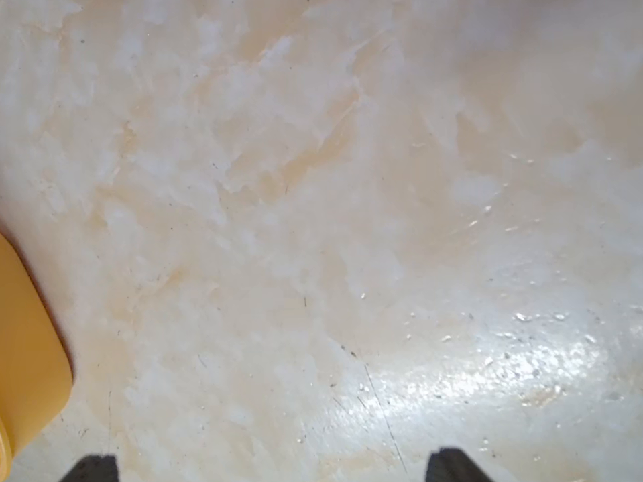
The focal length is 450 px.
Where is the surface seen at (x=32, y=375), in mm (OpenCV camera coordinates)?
(-187, 81, 271)

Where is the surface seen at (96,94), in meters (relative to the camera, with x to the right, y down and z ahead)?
(-0.119, -0.072, 0.222)

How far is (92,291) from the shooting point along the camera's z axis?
0.272 m

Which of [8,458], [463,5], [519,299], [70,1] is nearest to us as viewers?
[463,5]

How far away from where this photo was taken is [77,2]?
0.208 metres

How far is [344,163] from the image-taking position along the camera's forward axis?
0.193 meters

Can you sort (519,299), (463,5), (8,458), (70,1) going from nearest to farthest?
(463,5) < (519,299) < (70,1) < (8,458)

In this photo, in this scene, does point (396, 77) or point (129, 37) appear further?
point (129, 37)

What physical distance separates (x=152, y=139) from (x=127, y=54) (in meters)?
0.039

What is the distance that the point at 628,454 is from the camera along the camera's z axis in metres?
0.196

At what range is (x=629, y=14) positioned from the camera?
0.150 m

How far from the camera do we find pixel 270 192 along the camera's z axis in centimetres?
20.9

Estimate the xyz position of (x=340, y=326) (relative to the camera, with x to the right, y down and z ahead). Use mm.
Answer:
(8, 38, 220)

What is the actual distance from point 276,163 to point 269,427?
0.143m

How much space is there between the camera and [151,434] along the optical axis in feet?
0.976

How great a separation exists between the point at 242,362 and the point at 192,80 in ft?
0.464

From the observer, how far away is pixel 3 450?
0.818 feet

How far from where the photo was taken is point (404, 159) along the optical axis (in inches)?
7.28

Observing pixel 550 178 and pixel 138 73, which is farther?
pixel 138 73

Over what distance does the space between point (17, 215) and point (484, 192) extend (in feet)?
0.908

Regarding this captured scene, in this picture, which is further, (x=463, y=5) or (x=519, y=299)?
(x=519, y=299)

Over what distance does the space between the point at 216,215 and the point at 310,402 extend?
105 mm
